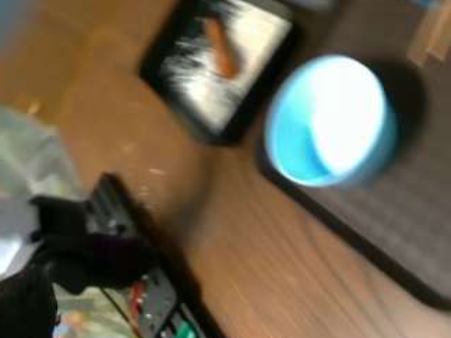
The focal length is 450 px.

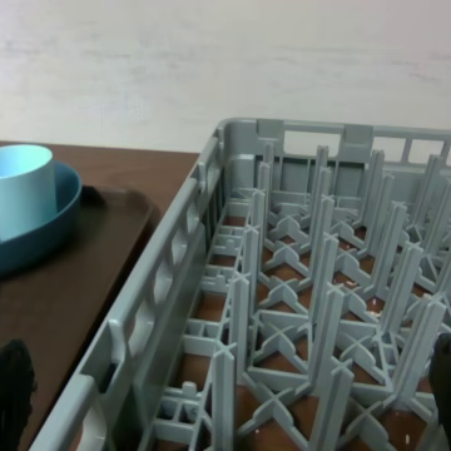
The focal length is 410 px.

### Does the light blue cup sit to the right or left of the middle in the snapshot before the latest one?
right

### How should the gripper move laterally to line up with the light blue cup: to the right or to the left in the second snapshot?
left

